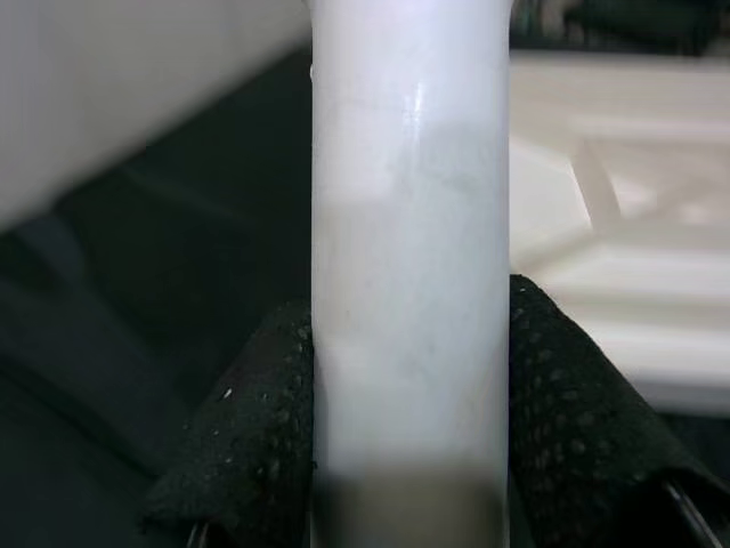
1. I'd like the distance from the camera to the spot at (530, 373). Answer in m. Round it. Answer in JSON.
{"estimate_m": 0.07}
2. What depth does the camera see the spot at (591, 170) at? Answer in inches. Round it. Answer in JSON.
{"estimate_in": 13}
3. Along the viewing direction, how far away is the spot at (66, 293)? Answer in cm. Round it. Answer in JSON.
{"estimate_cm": 29}
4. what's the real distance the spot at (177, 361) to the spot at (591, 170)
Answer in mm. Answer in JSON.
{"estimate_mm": 300}
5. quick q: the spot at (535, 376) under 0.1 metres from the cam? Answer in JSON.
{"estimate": true}
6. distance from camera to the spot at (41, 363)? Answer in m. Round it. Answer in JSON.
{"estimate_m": 0.26}
